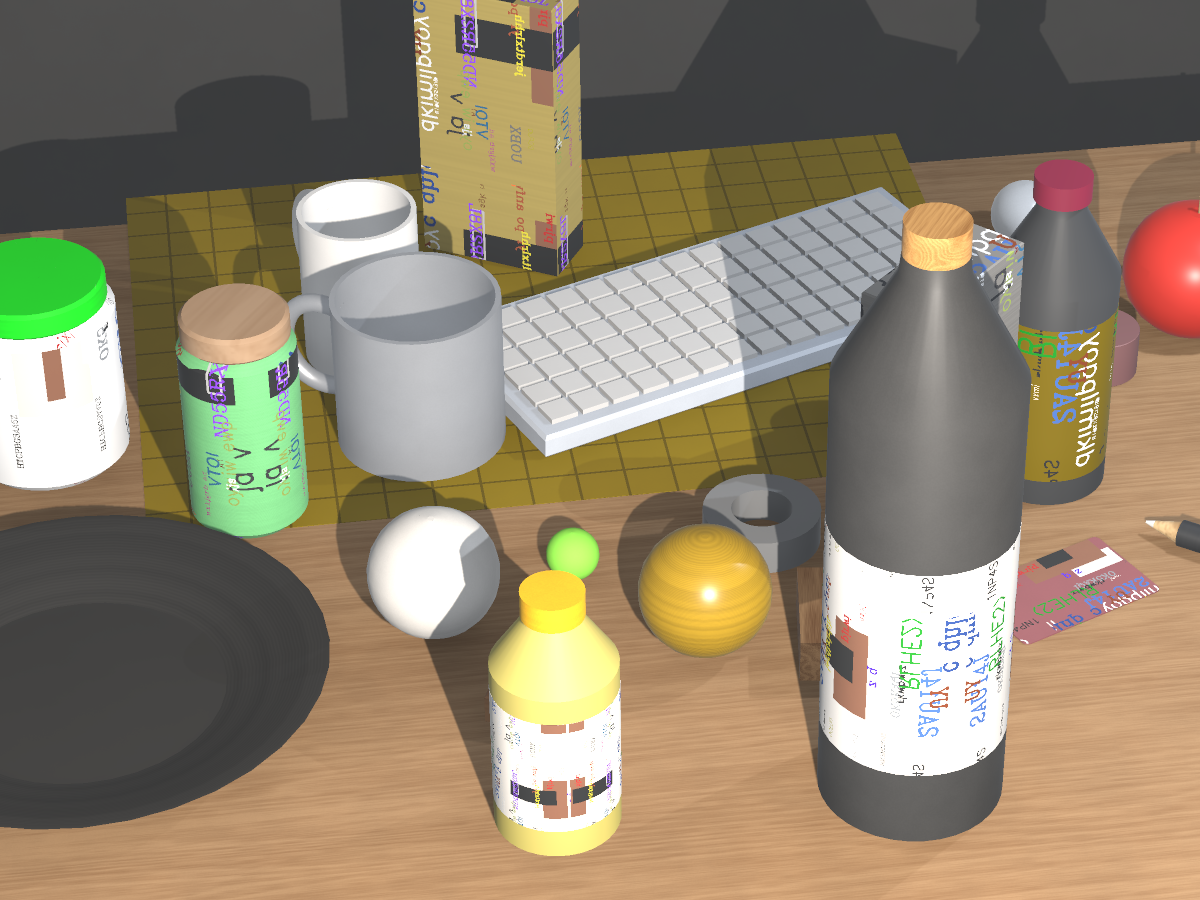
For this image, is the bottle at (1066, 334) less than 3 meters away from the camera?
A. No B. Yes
B

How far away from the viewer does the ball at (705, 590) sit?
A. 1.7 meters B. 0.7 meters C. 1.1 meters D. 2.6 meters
A

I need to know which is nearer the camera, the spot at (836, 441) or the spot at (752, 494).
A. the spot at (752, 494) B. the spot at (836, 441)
B

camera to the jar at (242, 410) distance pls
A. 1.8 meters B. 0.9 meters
A

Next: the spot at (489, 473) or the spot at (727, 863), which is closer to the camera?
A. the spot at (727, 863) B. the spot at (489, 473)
A

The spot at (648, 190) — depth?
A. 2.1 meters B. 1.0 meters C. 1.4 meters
A

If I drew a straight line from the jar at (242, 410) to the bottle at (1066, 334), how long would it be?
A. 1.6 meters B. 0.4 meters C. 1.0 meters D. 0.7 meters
B

